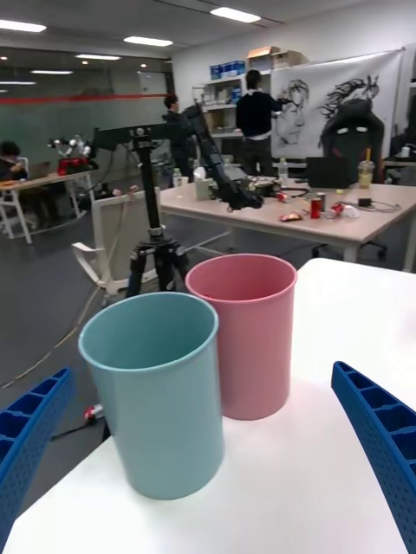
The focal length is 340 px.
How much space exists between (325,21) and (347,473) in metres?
7.656

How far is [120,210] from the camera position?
1.891 meters

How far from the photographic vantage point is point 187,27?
6.204m

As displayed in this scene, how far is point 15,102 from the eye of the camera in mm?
5976

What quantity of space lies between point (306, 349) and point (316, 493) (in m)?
0.299

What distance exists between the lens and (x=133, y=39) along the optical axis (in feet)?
21.372

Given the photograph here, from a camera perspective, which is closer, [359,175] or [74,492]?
[74,492]

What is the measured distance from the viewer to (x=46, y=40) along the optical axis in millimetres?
5966

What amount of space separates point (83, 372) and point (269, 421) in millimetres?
1783

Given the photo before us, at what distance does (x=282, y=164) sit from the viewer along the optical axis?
2658 mm

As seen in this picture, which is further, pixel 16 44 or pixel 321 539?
pixel 16 44

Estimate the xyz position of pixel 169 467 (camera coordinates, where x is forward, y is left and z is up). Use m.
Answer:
(0.406, 0.044, -0.227)

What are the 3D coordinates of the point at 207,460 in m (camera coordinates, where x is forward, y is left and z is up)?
(0.436, -0.002, -0.235)

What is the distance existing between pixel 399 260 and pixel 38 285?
3377 millimetres

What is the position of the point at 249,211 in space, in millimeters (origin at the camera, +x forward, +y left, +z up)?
(2021, -255, 399)

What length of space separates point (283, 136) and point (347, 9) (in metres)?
2.256

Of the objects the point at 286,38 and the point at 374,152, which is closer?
the point at 374,152

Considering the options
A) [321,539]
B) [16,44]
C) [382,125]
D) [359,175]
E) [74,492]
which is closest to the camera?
[321,539]

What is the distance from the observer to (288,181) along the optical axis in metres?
2.708

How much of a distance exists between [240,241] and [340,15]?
197.79 inches

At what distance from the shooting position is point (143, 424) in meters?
0.370

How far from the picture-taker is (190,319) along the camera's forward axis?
0.471 m

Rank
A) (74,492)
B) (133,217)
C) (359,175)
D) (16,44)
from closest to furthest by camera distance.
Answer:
(74,492) < (133,217) < (359,175) < (16,44)
